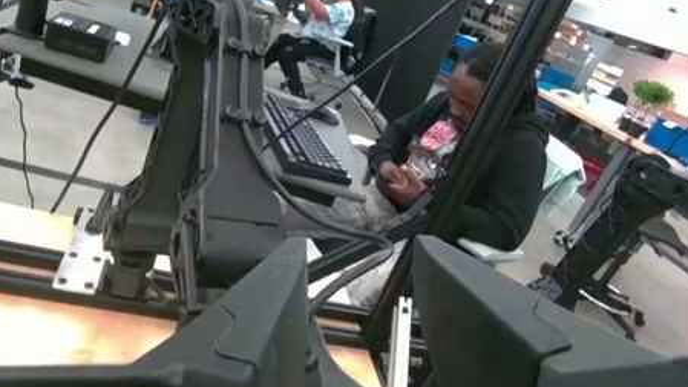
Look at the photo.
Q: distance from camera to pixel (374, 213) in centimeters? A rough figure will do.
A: It's roughly 156 cm from the lens.
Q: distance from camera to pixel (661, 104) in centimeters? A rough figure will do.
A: 383 cm from the camera.
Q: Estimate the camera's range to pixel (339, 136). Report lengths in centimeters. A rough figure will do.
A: Maybe 136 cm.
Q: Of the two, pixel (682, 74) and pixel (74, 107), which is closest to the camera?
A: Pixel (74, 107) is nearer.
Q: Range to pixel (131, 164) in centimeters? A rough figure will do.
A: Looks like 265 cm.
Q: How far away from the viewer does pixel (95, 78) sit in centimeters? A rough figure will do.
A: 91 cm or so.
